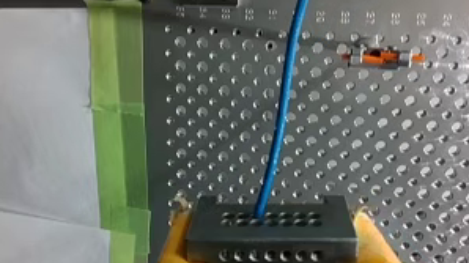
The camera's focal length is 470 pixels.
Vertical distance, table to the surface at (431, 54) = 0.0 centimetres
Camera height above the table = 41.3 centimetres
